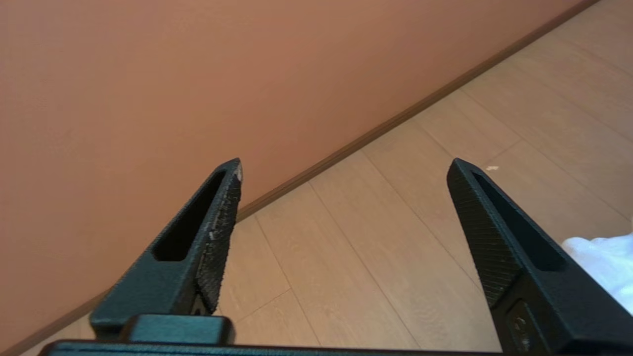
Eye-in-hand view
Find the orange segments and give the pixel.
not visible
